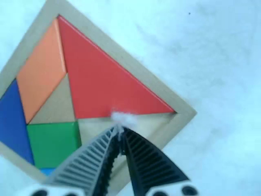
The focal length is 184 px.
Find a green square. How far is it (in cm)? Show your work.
Location: (53, 140)
Edge pixels: (30, 147), (81, 143)
Apparent span = √((81 − 30)² + (147 − 143)²) = 51 px
Actual span ≈ 4.0 cm
Depth = focal length × actual span / apparent span = 184 × 4.0 / 51 = 14.4 cm
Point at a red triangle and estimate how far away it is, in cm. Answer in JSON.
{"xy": [106, 81], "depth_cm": 12.6}
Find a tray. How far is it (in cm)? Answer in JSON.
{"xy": [184, 110], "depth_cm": 12.6}
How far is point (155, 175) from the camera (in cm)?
8.7
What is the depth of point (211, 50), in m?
0.118
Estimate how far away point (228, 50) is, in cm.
11.7
